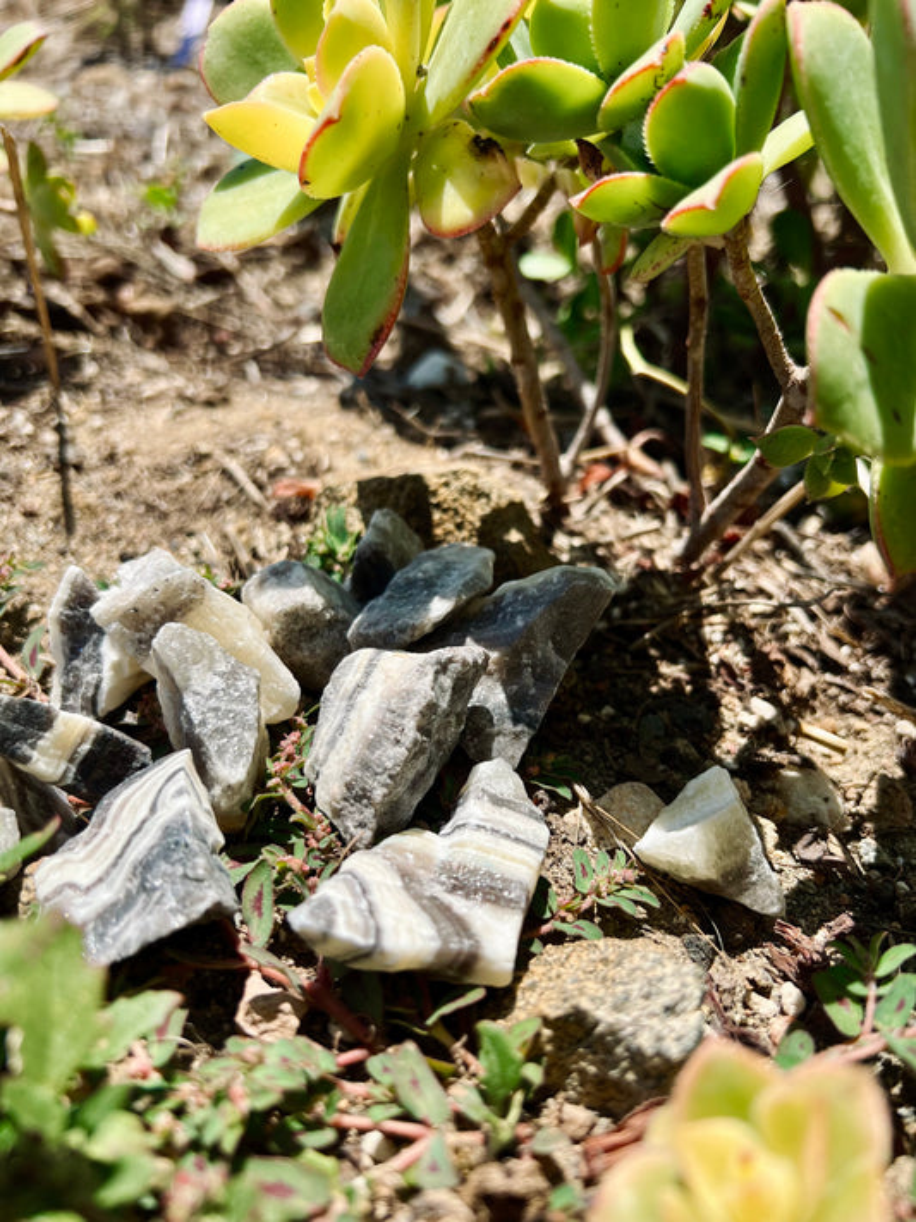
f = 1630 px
How long does the white rock at pixel 714,844 measure from end to end?
(A) 2.1 cm (B) 3.2 cm
(B) 3.2 cm
How wide does the hand have to open to take the white rock at pixel 714,844? Report lengths in cm.
2.0 cm
Estimate the distance that separates the white and gray striped rock at pixel 437,891 and the white rock at pixel 714,844.
(A) 2.9 cm (B) 28.4 cm (C) 13.3 cm (D) 6.2 cm
(D) 6.2 cm
